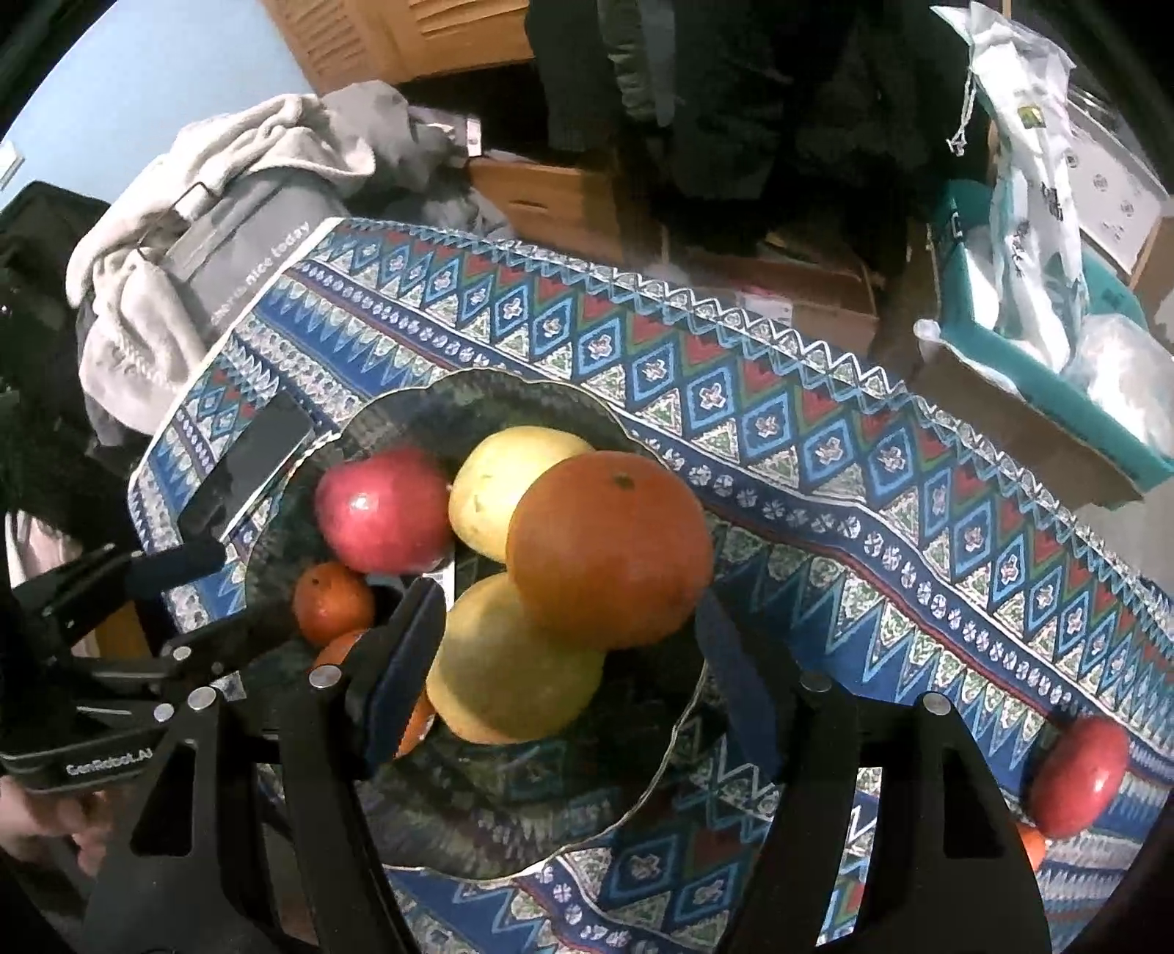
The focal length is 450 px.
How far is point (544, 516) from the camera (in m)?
0.132
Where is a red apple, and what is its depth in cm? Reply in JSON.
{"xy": [381, 511], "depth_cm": 19.5}
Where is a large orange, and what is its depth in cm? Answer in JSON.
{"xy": [609, 551], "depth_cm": 12.3}
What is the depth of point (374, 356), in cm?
31.8
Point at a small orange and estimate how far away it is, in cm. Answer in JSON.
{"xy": [332, 597], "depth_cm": 20.1}
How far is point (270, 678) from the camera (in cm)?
19.7
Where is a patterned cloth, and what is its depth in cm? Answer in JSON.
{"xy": [907, 561], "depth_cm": 15.9}
